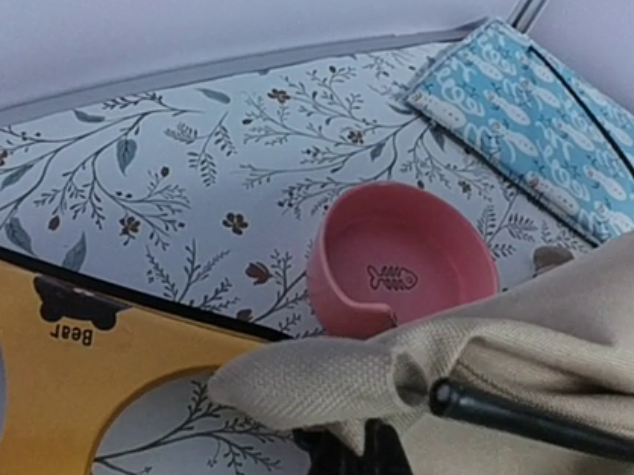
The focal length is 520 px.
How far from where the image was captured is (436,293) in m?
0.35

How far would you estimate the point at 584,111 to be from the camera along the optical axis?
1.957 ft

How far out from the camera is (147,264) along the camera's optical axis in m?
0.30

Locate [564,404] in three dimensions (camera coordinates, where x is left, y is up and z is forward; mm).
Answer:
(-55, -39, 104)

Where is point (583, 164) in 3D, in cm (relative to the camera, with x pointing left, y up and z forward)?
(-29.4, 7.6, 51.5)

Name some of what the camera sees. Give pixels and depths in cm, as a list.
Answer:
- smooth pink bowl (401,267): 35.2 cm
- soft blue cushion (545,131): 53.1 cm

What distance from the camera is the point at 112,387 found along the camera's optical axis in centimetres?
21.3

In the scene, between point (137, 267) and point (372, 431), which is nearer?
point (372, 431)

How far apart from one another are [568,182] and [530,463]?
412mm

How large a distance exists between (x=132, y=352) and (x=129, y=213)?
121 mm

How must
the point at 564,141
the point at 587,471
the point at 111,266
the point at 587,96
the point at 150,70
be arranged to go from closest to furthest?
the point at 587,471 < the point at 111,266 < the point at 150,70 < the point at 564,141 < the point at 587,96

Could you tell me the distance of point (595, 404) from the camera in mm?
105

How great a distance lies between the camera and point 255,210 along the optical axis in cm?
35.5

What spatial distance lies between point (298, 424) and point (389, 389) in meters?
0.02

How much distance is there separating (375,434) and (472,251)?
0.924 ft

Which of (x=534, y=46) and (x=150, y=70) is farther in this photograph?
(x=534, y=46)

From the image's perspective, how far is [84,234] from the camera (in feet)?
0.99

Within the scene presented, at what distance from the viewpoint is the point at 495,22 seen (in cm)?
67.7
